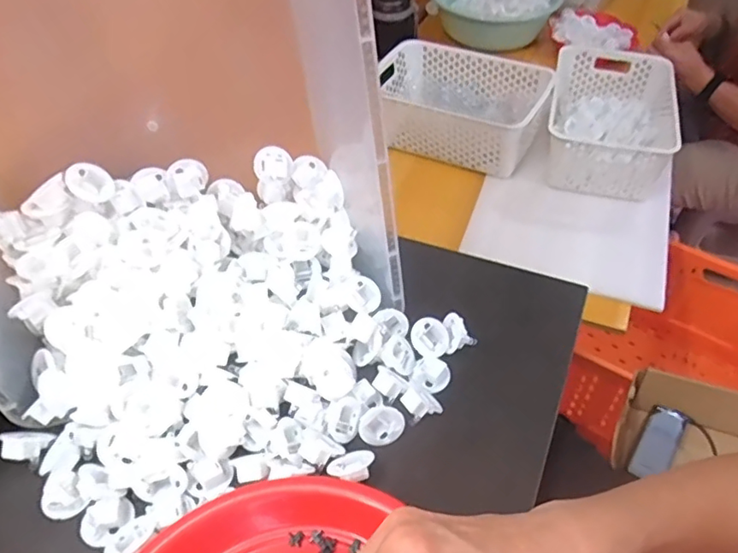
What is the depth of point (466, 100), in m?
1.000
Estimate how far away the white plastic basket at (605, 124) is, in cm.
104.7
